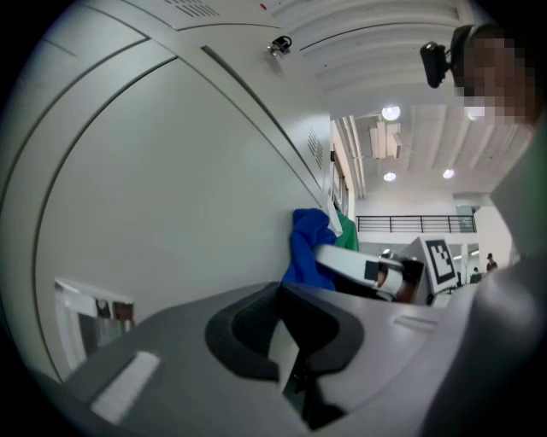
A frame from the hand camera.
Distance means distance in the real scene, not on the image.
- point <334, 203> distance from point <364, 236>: 3.52 metres
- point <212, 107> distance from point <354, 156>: 5.35 metres
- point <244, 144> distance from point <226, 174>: 0.03 metres
